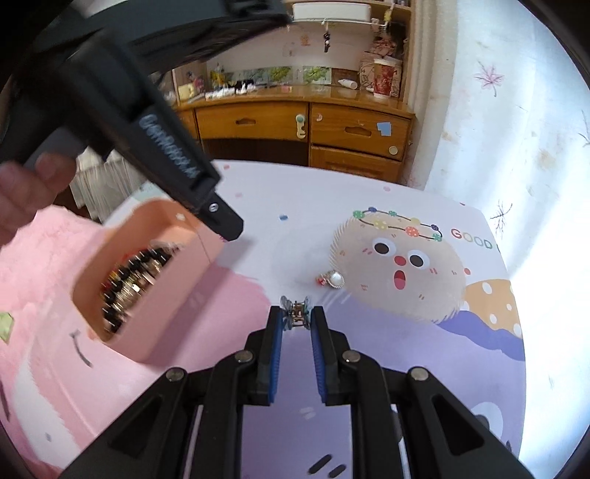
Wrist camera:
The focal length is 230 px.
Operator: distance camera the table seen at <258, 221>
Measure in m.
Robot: 0.284 m
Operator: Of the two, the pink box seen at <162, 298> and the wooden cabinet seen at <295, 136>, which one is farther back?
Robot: the wooden cabinet
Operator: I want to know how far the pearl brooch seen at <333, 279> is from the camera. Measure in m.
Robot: 0.219 m
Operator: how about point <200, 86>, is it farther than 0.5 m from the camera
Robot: yes
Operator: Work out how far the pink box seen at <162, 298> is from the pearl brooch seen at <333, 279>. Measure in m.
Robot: 0.165 m
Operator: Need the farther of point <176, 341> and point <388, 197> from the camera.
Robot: point <388, 197>
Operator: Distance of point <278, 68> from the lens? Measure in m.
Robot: 0.939 m
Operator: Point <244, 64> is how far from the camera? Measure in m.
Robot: 0.944 m
